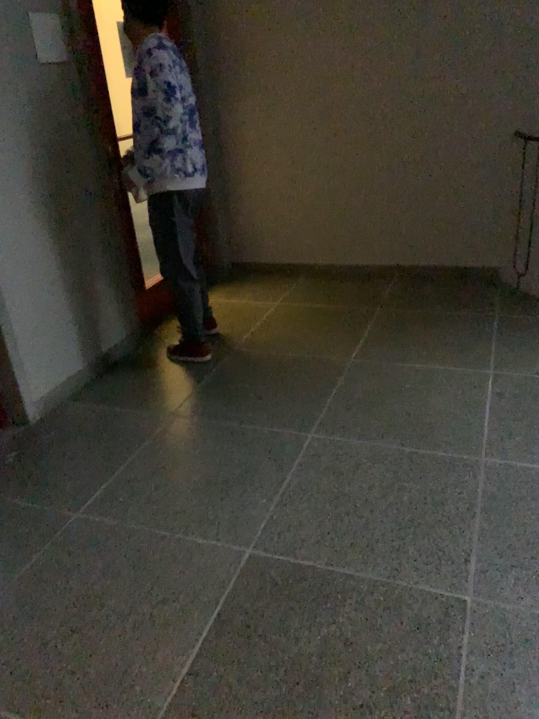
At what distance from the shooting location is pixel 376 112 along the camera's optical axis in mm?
3867

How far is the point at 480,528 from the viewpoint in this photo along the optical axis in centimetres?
192

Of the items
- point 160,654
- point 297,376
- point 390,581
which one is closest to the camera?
point 160,654

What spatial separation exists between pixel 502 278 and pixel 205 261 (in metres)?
1.99

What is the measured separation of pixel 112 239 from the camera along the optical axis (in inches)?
131

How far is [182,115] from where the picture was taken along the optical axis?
9.30 ft

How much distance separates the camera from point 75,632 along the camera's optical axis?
1686 millimetres

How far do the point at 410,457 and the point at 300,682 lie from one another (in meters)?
1.02

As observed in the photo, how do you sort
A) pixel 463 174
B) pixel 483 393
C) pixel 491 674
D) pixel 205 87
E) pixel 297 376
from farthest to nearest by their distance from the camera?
pixel 205 87
pixel 463 174
pixel 297 376
pixel 483 393
pixel 491 674

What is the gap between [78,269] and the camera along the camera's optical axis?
3.05 metres

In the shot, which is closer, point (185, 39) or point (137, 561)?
point (137, 561)

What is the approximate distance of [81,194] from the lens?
9.97 feet

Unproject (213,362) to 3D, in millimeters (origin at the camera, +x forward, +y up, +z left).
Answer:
(3205, -57, 293)

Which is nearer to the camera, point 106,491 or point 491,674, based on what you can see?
point 491,674

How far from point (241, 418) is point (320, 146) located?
2266mm

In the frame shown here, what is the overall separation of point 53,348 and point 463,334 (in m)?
2.14

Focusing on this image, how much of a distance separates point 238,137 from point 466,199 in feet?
5.35

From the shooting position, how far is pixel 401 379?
287 cm

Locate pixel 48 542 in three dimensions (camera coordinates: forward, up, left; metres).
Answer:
(2.03, -0.64, 0.75)

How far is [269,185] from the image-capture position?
434cm

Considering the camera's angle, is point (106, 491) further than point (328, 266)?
No

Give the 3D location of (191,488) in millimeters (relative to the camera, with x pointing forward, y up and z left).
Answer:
(2232, -510, 288)

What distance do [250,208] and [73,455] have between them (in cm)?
257
